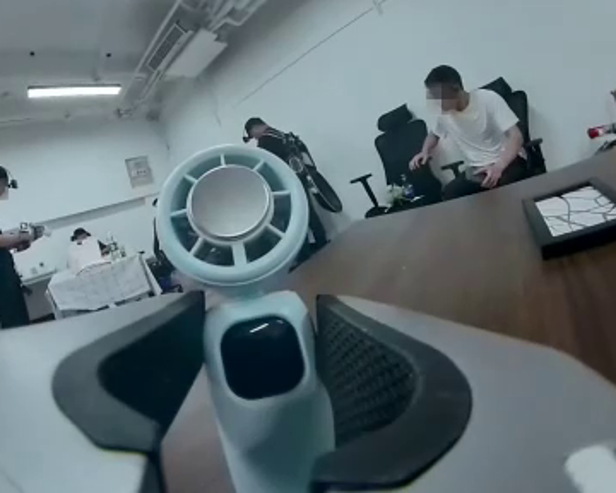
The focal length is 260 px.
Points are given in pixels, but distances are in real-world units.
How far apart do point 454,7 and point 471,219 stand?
2.27 metres

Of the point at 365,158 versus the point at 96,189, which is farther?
the point at 96,189

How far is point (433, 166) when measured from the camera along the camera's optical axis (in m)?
2.13

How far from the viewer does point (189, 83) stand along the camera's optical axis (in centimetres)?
332.8

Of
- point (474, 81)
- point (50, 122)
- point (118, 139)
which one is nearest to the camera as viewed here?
point (474, 81)

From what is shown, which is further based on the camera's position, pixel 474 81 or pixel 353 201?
pixel 353 201

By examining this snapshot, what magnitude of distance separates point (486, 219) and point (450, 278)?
0.16m

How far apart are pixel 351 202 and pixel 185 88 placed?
10.985 ft

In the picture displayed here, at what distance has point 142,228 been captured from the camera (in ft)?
13.34

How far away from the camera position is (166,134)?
13.686 ft

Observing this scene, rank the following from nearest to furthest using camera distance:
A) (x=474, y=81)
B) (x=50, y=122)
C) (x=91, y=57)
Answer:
(x=474, y=81), (x=91, y=57), (x=50, y=122)

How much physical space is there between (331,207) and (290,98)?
4.522ft

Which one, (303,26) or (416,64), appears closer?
(416,64)

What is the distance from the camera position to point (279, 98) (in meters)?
2.64

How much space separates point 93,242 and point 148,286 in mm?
640

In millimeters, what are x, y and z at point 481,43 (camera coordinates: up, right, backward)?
(1439, 1461, -1469)

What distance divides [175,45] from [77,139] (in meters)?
2.57

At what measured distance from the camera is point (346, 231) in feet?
2.01

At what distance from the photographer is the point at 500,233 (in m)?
0.32

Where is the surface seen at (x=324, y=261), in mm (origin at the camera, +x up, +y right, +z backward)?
(-27, 30, -496)

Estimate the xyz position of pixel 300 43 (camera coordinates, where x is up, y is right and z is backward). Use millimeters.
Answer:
(2131, -11, -2202)

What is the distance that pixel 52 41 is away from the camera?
1.45m

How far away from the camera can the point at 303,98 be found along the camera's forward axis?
248.8 centimetres
